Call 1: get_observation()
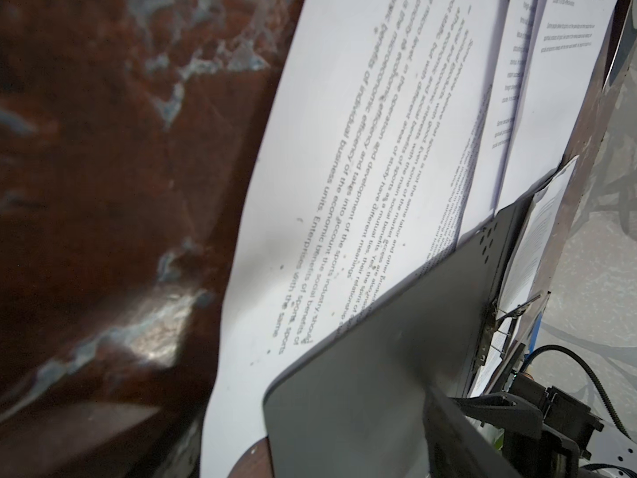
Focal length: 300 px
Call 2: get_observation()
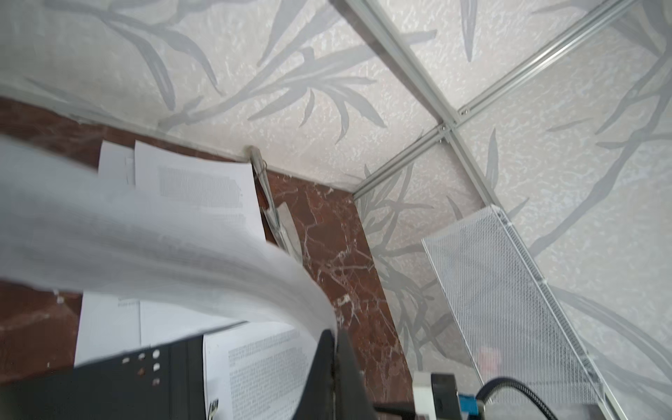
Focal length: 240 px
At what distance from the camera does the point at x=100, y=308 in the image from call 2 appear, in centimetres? ~28.7 cm
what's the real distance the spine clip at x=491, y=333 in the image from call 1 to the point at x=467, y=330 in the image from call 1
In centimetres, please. ~6.3 cm
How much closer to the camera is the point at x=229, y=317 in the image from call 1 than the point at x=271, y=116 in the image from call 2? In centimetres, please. 42.4 cm
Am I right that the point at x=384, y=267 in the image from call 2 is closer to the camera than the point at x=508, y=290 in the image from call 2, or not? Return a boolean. False
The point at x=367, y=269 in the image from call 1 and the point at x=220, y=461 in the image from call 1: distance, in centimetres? ~8.5 cm
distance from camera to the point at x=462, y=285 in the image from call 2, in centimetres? ~59.0 cm
